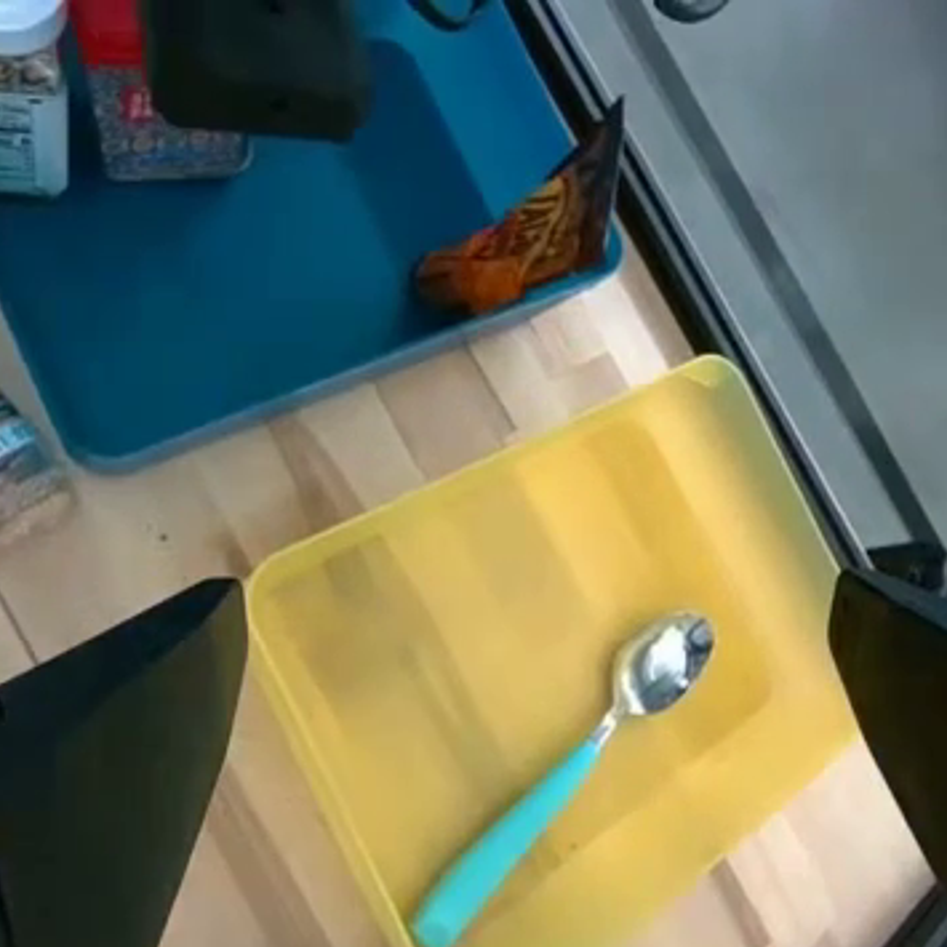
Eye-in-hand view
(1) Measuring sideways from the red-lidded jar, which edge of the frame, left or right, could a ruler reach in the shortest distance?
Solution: left
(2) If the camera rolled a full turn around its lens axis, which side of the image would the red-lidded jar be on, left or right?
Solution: left
